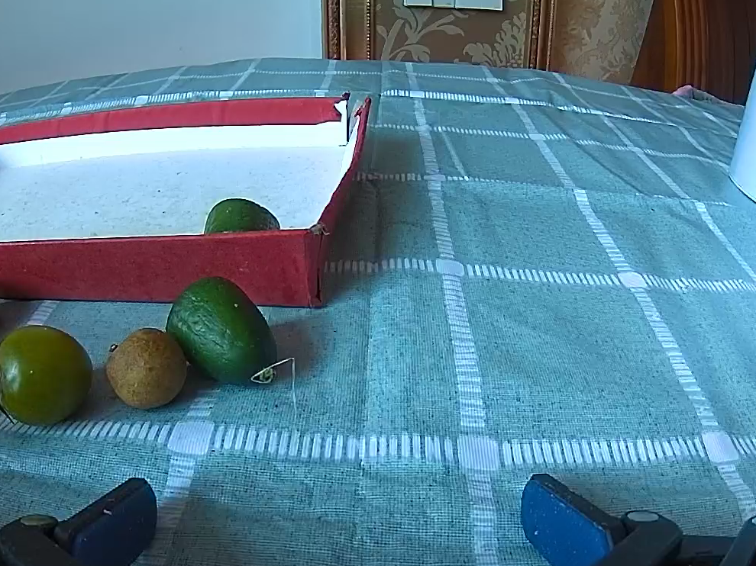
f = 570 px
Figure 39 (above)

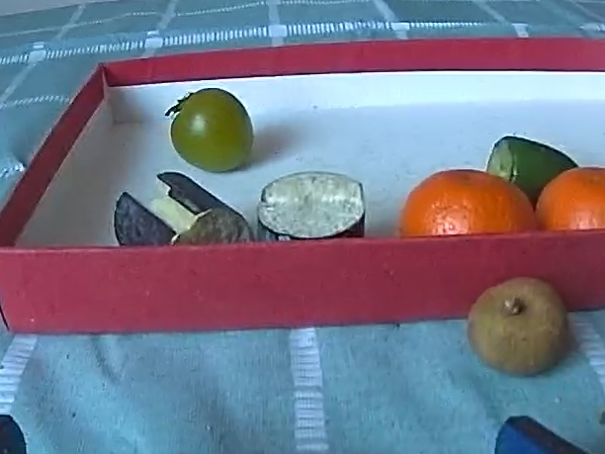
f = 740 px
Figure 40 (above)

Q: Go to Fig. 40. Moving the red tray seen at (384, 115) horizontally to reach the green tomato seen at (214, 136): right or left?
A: left
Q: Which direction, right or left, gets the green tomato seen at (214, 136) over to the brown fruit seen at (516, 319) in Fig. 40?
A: right
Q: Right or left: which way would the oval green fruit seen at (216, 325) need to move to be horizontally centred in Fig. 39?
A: right
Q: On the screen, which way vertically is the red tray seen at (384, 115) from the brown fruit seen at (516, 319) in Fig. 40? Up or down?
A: up
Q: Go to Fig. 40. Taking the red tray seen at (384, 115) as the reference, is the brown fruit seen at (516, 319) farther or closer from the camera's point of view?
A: closer
